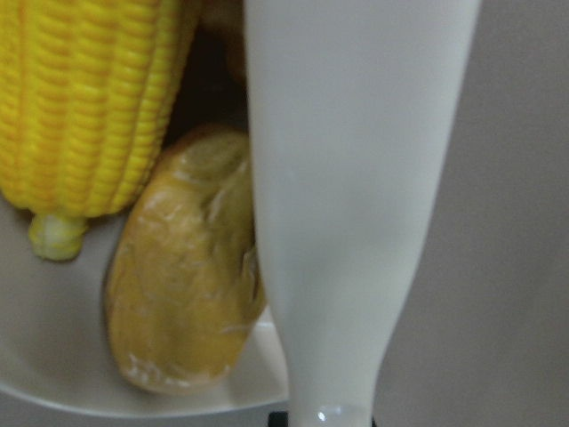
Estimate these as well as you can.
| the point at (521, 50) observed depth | 166 millimetres |
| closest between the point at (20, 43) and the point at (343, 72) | the point at (343, 72) |
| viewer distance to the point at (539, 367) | 218 millimetres |
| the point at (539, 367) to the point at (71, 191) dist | 239 millimetres |
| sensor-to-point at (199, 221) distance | 129 millimetres |
